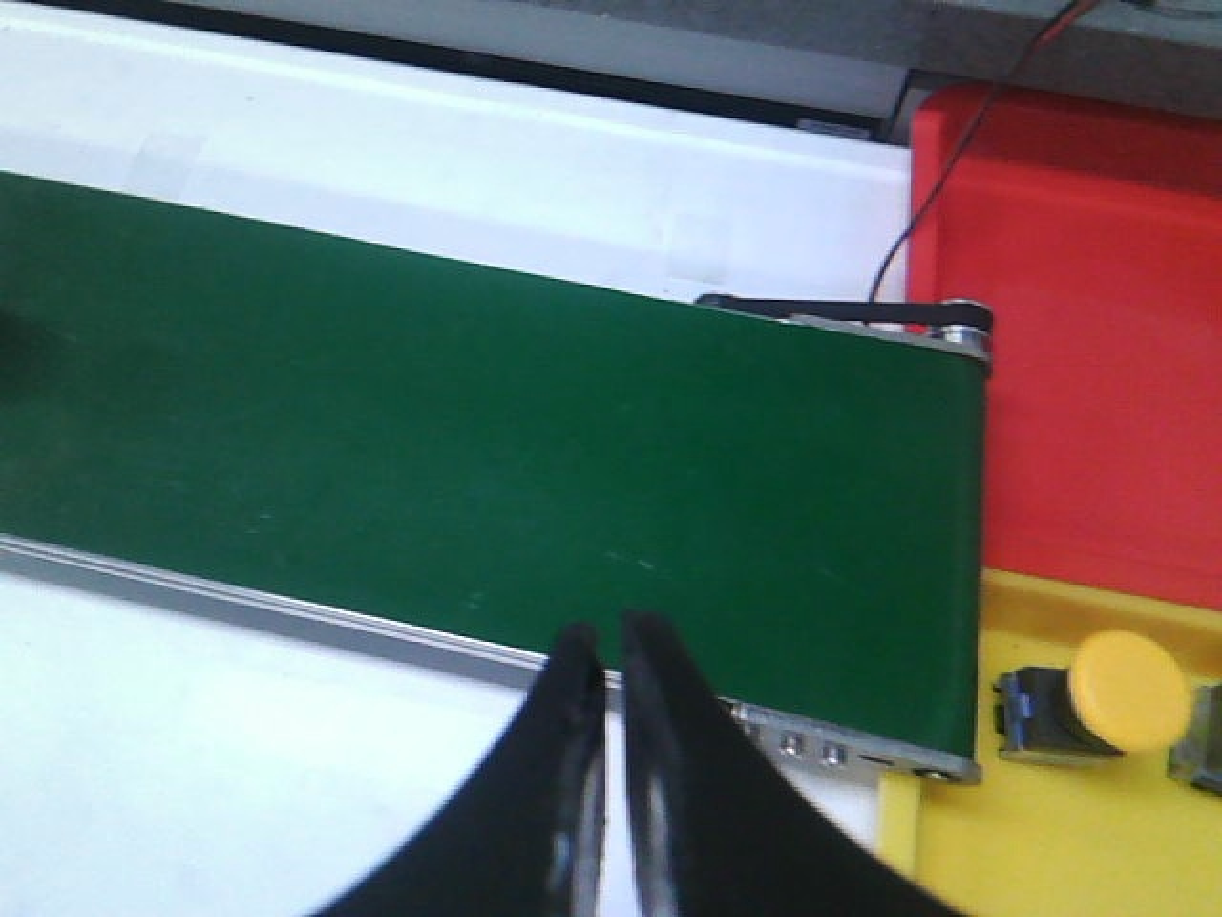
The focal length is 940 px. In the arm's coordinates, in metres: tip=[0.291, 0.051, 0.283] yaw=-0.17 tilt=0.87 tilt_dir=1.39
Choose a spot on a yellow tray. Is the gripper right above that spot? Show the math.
Yellow tray: at (1114, 839)
Spot straight below the gripper: (615, 880)
Offset right in the image ~ 0.185 m
Offset up in the image ~ 0.012 m
Image right, in the arm's axes = (cos(yaw), sin(yaw)) = (cos(-0.17), sin(-0.17)) = (0.986, -0.169)
Image up, in the arm's axes = (-sin(yaw), cos(yaw)) = (0.169, 0.986)
Move = offset right * image right + offset up * image up = 0.185 * (0.986, -0.169) + 0.012 * (0.169, 0.986) = (0.184, -0.019) m
Target = tip + move = (0.291, 0.051) + (0.184, -0.019) = (0.475, 0.032) m
Length of the move = sqrt(0.184**2 + (-0.019)**2) = 0.185 m
Lined up (within 0.02 m)? 0.185 >= 0.02, so no
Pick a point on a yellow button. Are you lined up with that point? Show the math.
Yellow button: at (1131, 696)
Spot straight below the gripper: (615, 880)
Offset right in the image ~ 0.163 m
Offset up in the image ~ 0.045 m
Image right, in the arm's axes = (cos(yaw), sin(yaw)) = (cos(-0.17), sin(-0.17)) = (0.986, -0.169)
Image up, in the arm's axes = (-sin(yaw), cos(yaw)) = (0.169, 0.986)
Move = offset right * image right + offset up * image up = 0.163 * (0.986, -0.169) + 0.045 * (0.169, 0.986) = (0.168, 0.017) m
Target = tip + move = (0.291, 0.051) + (0.168, 0.017) = (0.459, 0.068) m
Length of the move = sqrt(0.168**2 + 0.017**2) = 0.169 m
Lined up (within 0.02 m)? 0.169 >= 0.02, so no
